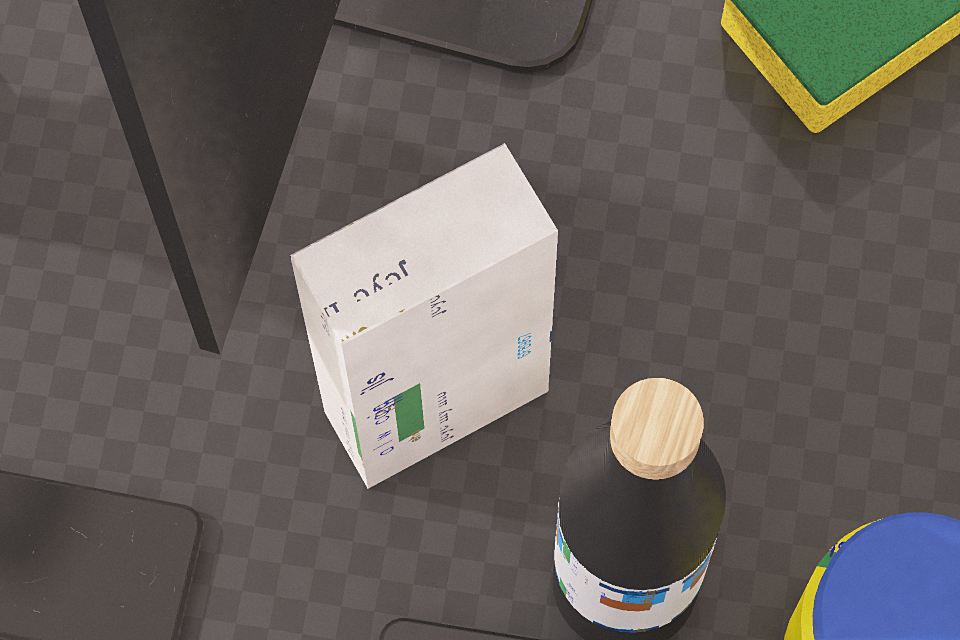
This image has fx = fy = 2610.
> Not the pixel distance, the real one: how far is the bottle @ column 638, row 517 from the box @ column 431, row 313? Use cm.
10.3 centimetres
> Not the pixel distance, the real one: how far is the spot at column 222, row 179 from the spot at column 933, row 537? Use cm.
30.3 centimetres
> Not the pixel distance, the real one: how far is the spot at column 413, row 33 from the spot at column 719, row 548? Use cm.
26.2 centimetres
